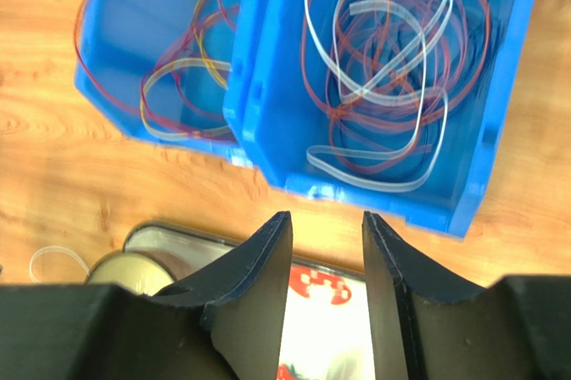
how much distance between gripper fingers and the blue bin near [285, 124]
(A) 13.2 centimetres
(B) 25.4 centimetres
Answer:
A
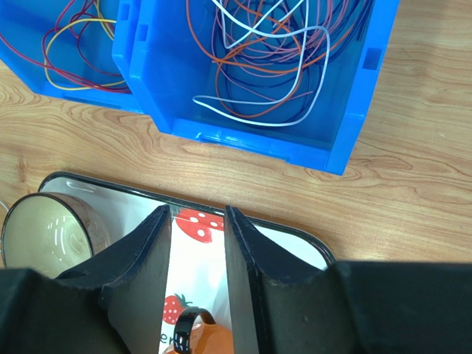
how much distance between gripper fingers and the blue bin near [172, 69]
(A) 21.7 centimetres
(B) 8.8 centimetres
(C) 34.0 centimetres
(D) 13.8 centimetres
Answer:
D
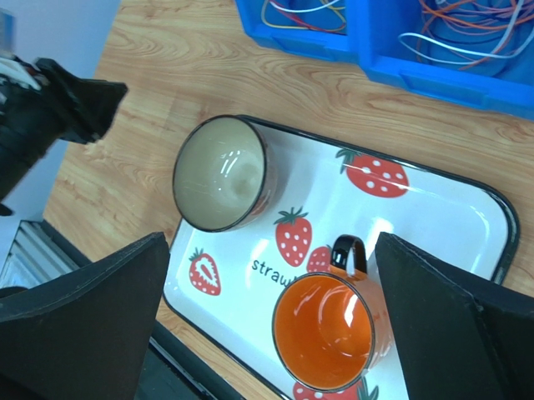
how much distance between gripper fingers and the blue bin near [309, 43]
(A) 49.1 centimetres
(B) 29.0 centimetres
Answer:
B
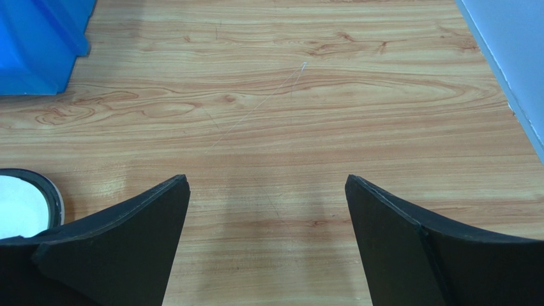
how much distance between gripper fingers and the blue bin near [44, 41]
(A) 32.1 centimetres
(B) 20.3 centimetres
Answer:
B
